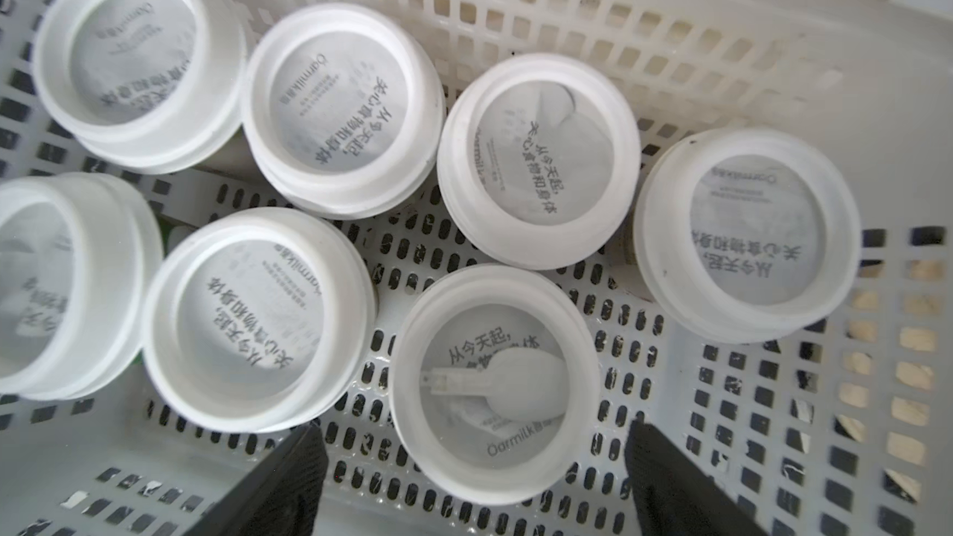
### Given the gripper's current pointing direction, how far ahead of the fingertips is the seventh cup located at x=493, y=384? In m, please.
0.03m more.

